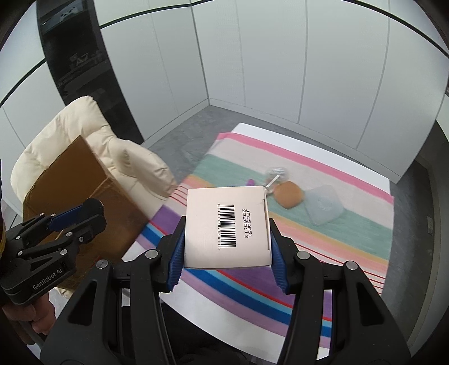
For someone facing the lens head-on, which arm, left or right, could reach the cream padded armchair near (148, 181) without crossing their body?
Right
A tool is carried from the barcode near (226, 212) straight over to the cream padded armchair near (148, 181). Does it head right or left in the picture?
Left
